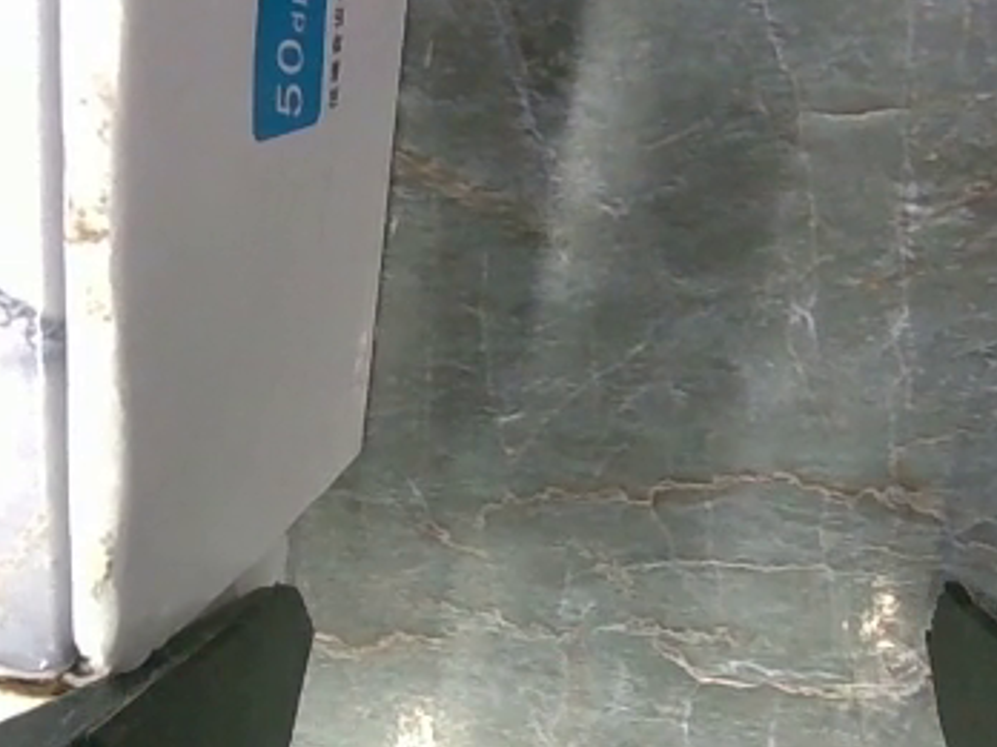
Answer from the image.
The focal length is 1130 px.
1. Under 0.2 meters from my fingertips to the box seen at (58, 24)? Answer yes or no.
Yes
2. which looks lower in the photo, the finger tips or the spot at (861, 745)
The spot at (861, 745)
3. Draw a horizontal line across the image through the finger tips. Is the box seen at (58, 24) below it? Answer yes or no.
No
